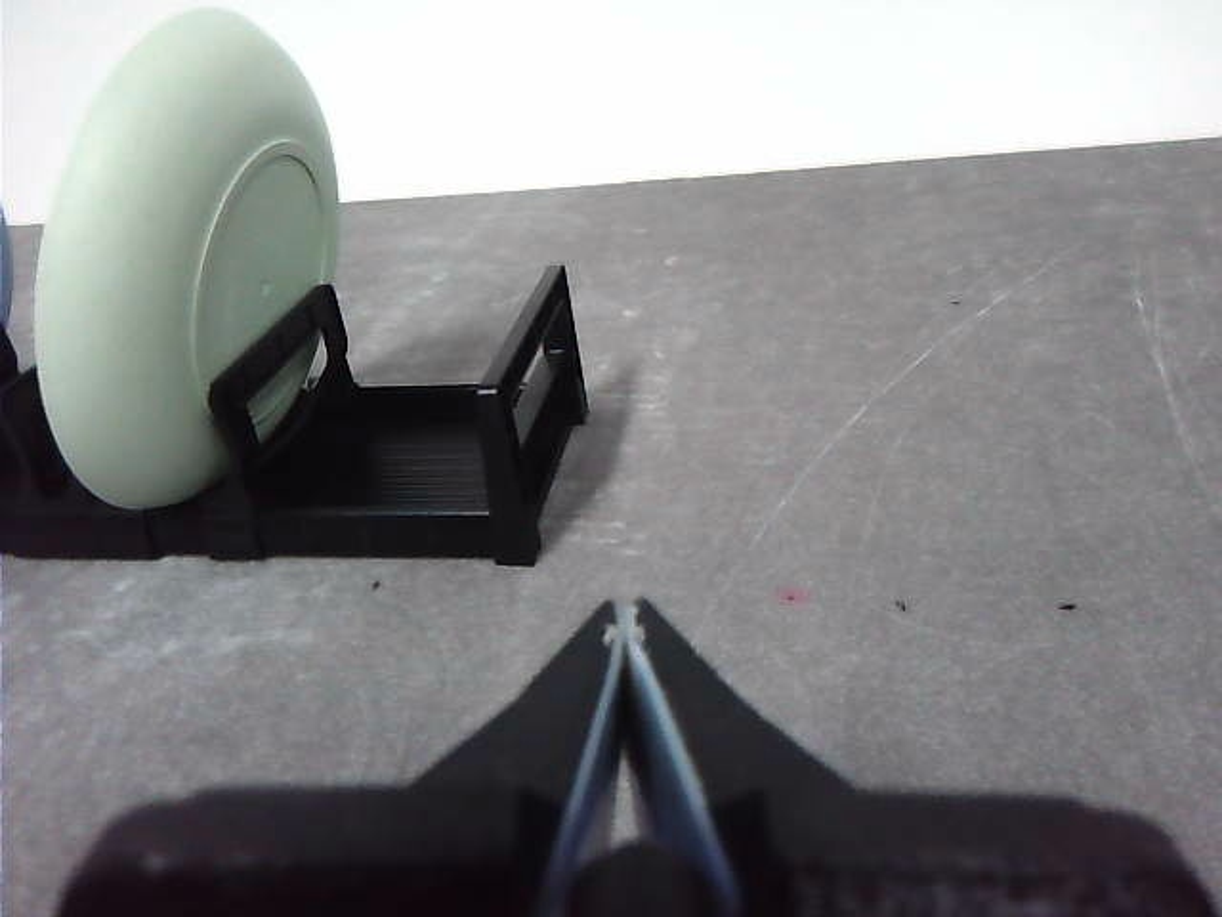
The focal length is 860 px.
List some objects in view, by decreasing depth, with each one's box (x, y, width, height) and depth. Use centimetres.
1. black dish rack: [0, 266, 588, 299], 40.3 cm
2. light green plate: [34, 10, 304, 498], 28.7 cm

